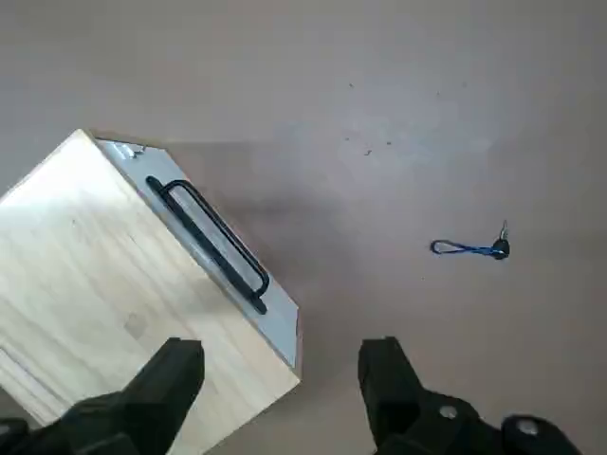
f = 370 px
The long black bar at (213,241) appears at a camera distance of 0.450 m.
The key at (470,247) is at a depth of 0.581 m.
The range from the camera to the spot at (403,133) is 0.554 m.
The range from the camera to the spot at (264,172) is 0.566 m.
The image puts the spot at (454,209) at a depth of 0.572 m.
